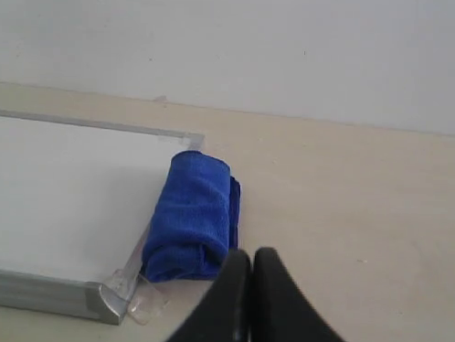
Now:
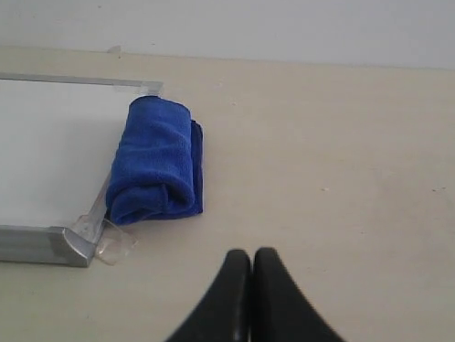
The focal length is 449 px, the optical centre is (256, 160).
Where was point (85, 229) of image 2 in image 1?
[120, 284]
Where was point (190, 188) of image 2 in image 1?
[226, 249]
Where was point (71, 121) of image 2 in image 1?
[114, 169]
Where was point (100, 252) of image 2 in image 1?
[132, 310]
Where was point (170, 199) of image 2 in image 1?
[205, 260]
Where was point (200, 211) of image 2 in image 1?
hidden
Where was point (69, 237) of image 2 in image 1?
[105, 293]
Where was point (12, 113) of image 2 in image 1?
[59, 157]
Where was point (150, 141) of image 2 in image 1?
[190, 197]
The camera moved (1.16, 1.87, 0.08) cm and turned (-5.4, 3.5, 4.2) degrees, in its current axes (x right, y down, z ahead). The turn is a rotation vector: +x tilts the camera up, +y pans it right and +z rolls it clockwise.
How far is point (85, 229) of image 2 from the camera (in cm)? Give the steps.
Match in image 1: (120, 284)
Lens distortion: small
Without the rotation = (120, 284) rotated by (5.4, -3.5, -4.2) degrees = (101, 252)
Parallax in y = 252 - 229 = 23 px
Pixels from centre = 252 - 160 = 92 px
Depth = (focal length · move down - pixels from centre · move ahead) / parallax = (449 · 1.87 - 92 · 0.08) / 23 = (839.63 - 7.36) / 23 = 832.27 / 23 = 36.2 cm
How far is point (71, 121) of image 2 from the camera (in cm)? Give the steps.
Match in image 1: (114, 169)
Lens distortion: small
Without the rotation = (114, 169) rotated by (5.4, -3.5, -4.2) degrees = (82, 138)
Parallax in y = 138 - 121 = 17 px
Pixels from centre = 138 - 160 = -22 px
Depth = (focal length · move down - pixels from centre · move ahead) / parallax = (449 · 1.87 - (-22) · 0.08) / 17 = (839.63 - (-1.76)) / 17 = 841.39 / 17 = 49.5 cm
